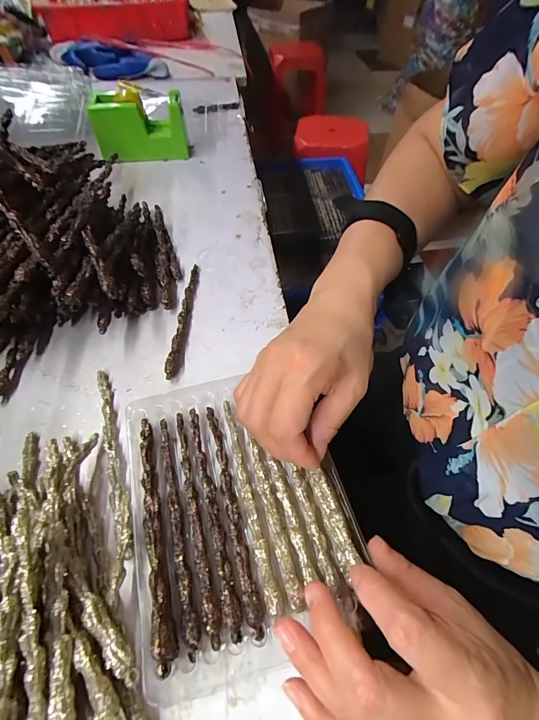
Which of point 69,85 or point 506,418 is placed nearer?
point 506,418

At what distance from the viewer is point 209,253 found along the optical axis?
41.8cm

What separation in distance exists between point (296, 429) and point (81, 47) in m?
0.957

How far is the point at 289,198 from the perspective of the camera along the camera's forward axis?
3.691ft

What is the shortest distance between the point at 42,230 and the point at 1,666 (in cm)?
30.4

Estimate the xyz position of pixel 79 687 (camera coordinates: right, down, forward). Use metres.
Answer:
(-0.095, 0.164, 0.177)

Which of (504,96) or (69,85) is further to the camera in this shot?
(69,85)

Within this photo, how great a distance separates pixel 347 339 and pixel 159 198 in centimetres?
37.9

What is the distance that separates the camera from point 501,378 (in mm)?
201

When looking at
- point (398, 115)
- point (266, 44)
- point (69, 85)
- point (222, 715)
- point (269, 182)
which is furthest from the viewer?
point (266, 44)

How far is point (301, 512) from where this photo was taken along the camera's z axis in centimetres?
24.5

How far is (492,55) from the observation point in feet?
0.881

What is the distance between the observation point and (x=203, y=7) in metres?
1.016

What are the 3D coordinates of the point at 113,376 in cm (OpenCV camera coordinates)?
(-13.9, 1.4, 31.6)

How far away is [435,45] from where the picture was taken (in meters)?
2.094

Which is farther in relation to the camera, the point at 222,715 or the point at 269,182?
the point at 269,182

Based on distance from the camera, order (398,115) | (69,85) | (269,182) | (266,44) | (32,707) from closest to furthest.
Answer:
1. (32,707)
2. (69,85)
3. (269,182)
4. (398,115)
5. (266,44)

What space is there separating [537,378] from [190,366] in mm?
253

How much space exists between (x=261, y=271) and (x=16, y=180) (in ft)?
0.773

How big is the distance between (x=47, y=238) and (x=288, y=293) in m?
0.554

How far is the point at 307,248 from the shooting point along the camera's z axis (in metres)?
1.038

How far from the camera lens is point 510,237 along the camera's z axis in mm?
200

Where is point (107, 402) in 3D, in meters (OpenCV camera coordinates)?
(-0.135, 0.035, 0.295)
